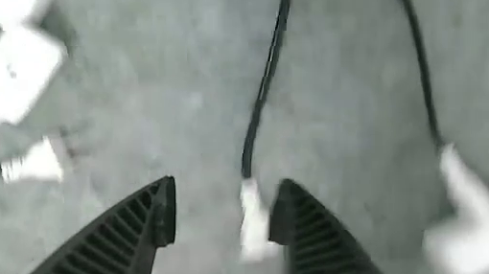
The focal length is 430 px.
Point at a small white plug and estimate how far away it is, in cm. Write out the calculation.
Pixel: (41, 163)
Endpoints: (8, 160), (64, 159)
Size in the image = √((64 - 8)² + (160 - 159)²) = 56 px
True size ≈ 3.5 cm
Depth = focal length · true size / size in the image = 430 · 3.5 / 56 = 26.9 cm
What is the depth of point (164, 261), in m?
0.264
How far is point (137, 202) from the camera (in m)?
0.113
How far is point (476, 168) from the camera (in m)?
0.233
